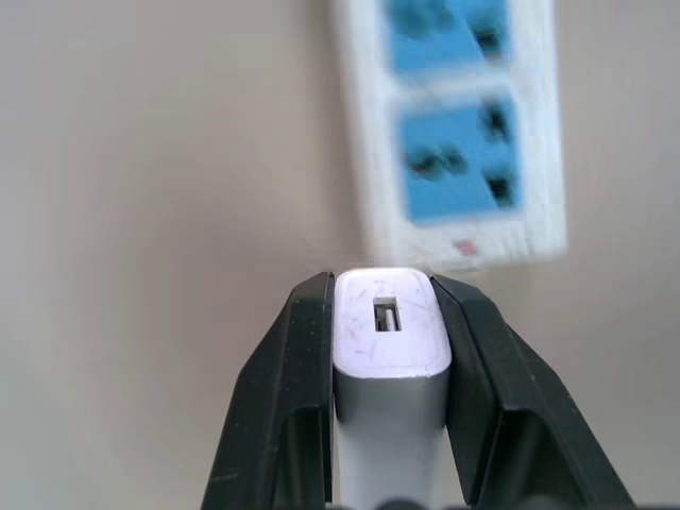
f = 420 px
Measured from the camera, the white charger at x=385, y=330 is 85 millimetres away.
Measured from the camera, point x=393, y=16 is 102 millimetres away.
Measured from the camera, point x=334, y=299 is 88 millimetres away.
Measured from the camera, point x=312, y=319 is 77 millimetres away.
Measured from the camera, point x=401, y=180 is 110 millimetres away.
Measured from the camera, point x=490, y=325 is 75 millimetres away.
